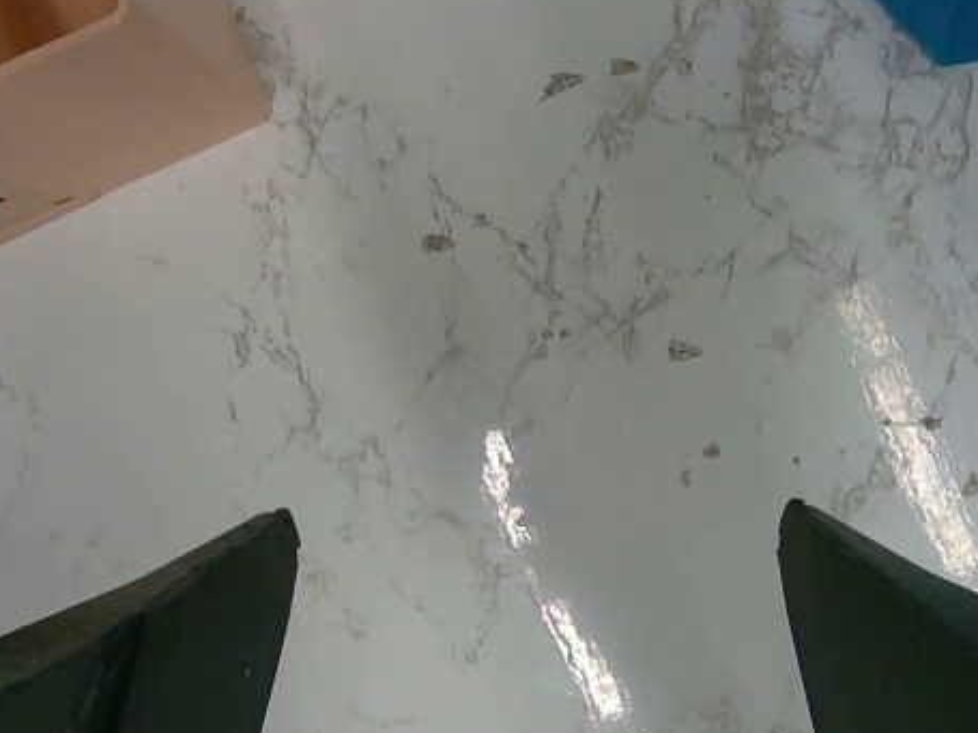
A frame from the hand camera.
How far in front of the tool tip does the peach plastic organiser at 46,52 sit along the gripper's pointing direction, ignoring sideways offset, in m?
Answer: 0.097 m more.
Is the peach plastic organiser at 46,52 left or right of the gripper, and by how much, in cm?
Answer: That's 10.7 cm left.
